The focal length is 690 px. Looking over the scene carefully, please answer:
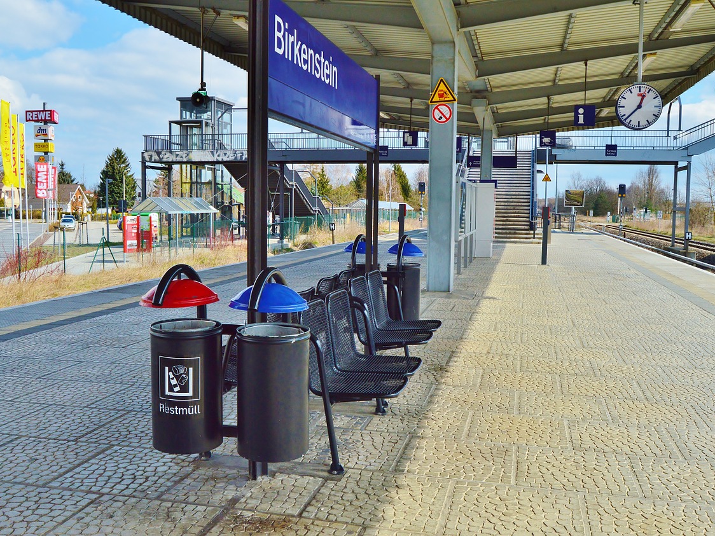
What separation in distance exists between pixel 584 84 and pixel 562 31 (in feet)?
16.7

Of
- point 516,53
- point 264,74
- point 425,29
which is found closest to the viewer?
point 264,74

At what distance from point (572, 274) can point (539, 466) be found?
12536mm

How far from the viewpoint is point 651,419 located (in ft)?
16.6

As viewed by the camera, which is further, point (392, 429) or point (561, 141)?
point (561, 141)

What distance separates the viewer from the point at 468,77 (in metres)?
15.7

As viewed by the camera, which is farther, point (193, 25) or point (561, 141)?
point (561, 141)

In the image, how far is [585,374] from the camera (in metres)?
6.43

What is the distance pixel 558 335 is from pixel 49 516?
634 cm

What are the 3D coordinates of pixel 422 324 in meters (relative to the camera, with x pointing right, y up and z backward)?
(0.58, -0.51, -6.21)

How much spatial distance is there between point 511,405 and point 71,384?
146 inches

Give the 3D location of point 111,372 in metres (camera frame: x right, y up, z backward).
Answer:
(-2.27, -0.97, -6.39)

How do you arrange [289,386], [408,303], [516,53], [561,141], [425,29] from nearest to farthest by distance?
[289,386], [408,303], [425,29], [516,53], [561,141]

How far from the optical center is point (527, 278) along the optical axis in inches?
586

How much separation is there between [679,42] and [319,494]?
13792 millimetres

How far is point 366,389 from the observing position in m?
4.28

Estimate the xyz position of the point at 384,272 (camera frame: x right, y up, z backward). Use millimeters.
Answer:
(268, -44, -6805)

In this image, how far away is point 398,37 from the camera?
44.3 feet

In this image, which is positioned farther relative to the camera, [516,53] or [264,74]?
[516,53]

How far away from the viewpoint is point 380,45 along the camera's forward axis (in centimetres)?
1429

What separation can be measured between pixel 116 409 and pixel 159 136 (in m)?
33.7

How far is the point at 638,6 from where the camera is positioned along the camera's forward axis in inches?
477

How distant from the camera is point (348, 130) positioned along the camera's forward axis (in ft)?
22.4
